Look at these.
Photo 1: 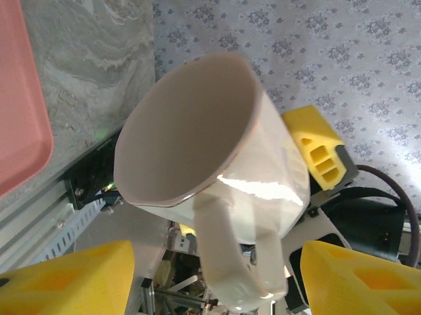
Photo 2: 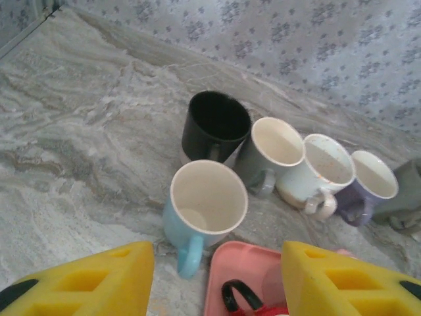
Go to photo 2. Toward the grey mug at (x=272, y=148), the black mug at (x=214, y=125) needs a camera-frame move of 85 millimetres right, 33 millimetres down and 6 millimetres forward.
